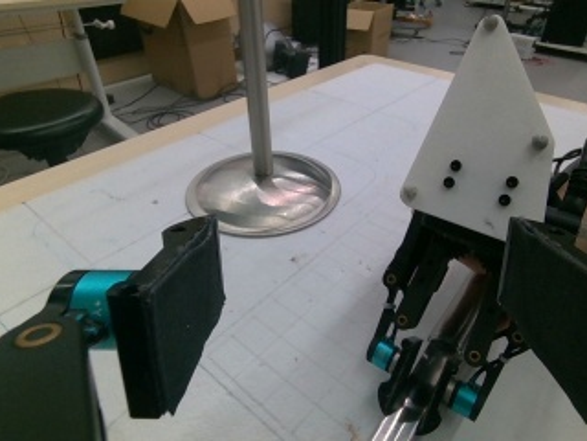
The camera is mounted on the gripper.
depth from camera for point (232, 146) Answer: It's roughly 47.2 centimetres from the lens.
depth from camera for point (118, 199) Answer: It's roughly 38.9 centimetres from the lens.
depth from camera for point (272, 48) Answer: It's roughly 252.5 centimetres from the lens.
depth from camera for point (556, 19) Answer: It's roughly 292.9 centimetres from the lens.
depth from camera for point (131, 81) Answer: It's roughly 260.3 centimetres from the lens.
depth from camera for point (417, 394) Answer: It's roughly 19.2 centimetres from the lens.
